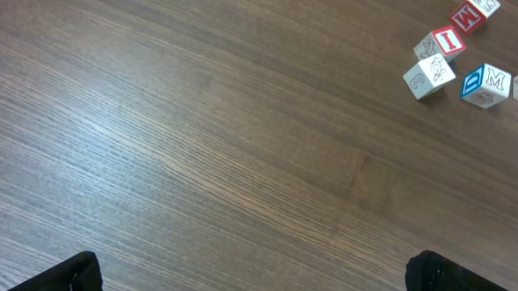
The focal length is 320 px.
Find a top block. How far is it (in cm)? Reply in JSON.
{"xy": [481, 5], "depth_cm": 35.4}
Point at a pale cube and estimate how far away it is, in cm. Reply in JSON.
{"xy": [430, 74], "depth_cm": 31.5}
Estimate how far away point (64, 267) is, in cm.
8.0
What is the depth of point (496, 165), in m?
0.330
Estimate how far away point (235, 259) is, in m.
0.265
